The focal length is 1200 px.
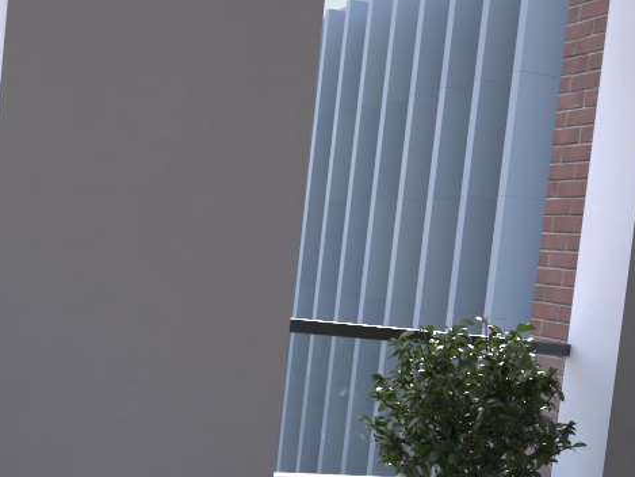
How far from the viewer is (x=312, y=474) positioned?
4.41m

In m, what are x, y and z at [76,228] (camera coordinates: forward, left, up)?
(3.76, 0.75, 0.03)

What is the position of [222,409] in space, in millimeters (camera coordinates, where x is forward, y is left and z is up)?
(3927, 313, -565)

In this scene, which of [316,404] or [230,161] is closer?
[230,161]

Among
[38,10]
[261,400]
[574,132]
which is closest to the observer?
[38,10]

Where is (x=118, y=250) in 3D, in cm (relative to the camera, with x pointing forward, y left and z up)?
(380, 63, -4)

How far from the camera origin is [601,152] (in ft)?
15.5

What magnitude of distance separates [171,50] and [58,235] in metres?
0.68

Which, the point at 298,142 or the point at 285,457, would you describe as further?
the point at 285,457

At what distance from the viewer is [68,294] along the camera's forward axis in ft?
12.3

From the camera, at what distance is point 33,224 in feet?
12.2

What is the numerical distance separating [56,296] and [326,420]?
3.94 feet

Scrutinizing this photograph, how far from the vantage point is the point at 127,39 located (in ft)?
12.5

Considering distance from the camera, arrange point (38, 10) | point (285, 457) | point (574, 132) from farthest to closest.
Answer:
1. point (574, 132)
2. point (285, 457)
3. point (38, 10)

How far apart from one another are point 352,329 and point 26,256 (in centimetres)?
129

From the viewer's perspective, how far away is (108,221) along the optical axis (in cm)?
379

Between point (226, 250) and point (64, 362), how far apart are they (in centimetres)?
63

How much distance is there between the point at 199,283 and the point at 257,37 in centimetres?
82

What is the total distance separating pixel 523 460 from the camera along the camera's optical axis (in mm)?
3806

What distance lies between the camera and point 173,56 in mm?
3854

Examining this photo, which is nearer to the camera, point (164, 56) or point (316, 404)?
point (164, 56)

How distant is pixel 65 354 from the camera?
3.75 m

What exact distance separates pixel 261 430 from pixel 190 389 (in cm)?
29
